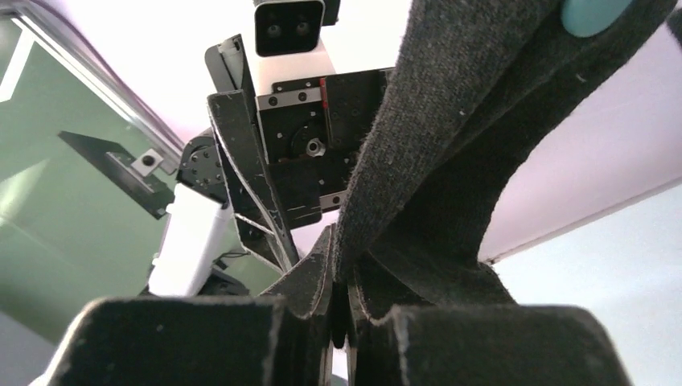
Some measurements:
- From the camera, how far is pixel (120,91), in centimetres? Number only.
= 67.3
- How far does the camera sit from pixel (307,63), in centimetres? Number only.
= 24.0
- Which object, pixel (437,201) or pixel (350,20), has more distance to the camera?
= pixel (350,20)
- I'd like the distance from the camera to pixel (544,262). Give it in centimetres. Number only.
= 56.9
